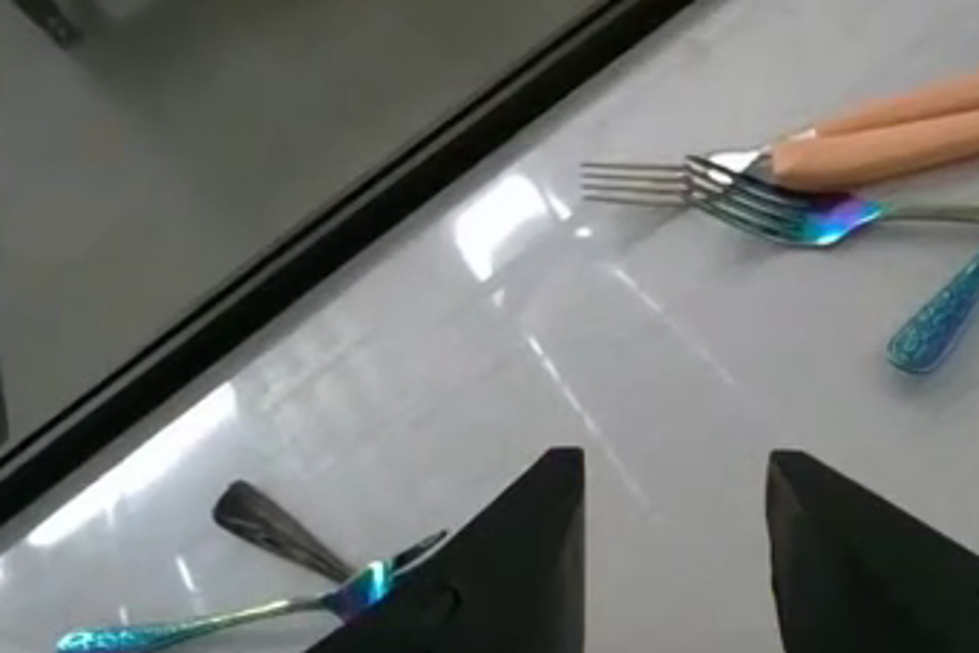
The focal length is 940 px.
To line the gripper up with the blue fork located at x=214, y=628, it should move 14.5 cm left and 15.9 cm down.
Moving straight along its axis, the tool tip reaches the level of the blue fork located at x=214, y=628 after 17.7 cm.
